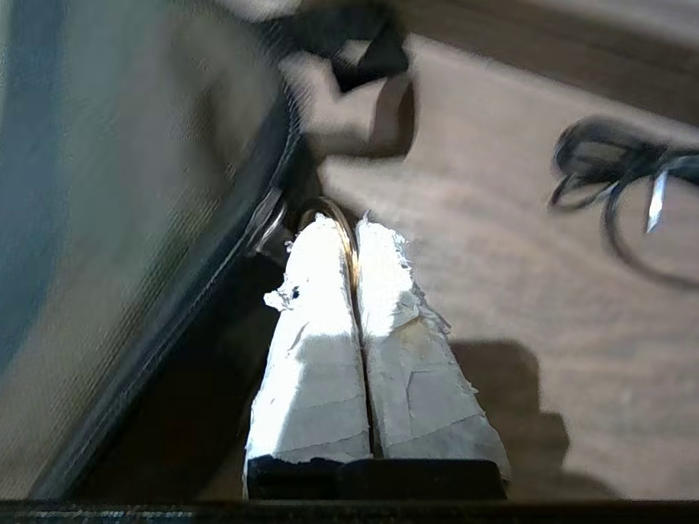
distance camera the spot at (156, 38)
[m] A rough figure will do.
Around 0.11 m.

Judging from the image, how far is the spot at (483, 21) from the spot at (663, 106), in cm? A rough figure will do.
Around 11 cm.

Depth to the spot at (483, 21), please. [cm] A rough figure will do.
Around 27 cm.

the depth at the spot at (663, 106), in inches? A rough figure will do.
Around 11 in.

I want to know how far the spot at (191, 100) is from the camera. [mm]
Around 113 mm.

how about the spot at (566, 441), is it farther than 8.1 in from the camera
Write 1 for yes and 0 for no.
1

